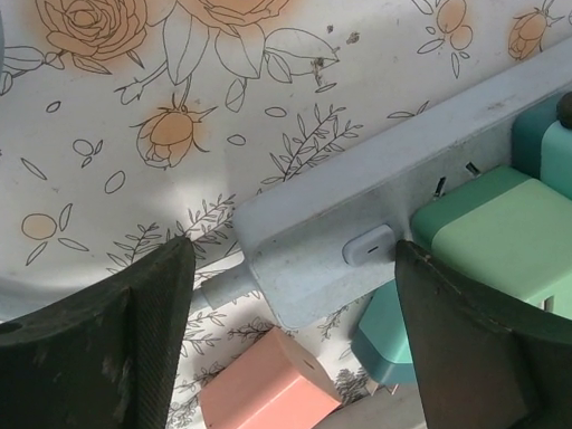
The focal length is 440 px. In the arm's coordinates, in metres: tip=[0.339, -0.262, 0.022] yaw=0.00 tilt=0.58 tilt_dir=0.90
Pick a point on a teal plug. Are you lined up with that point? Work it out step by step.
Teal plug: at (380, 344)
Where the gripper would land: (292, 247)
Gap right in the image: about 0.040 m
Gap up in the image: about -0.057 m
Image right, in the arm's axes = (cos(yaw), sin(yaw)) = (cos(0.00), sin(0.00)) = (1.000, 0.000)
Image up, in the arm's axes = (-sin(yaw), cos(yaw)) = (0.000, 1.000)
Move = gap right * image right + gap up * image up = 0.040 * (1.000, 0.000) + (-0.057) * (0.000, 1.000) = (0.040, -0.057) m
New position = tip + move = (0.339, -0.262) + (0.040, -0.057) = (0.379, -0.319) m
Length of the move = sqrt(0.040^2 + (-0.057)^2) = 0.070 m
Lined up (within 0.02 m)? 0.070 >= 0.02, so no
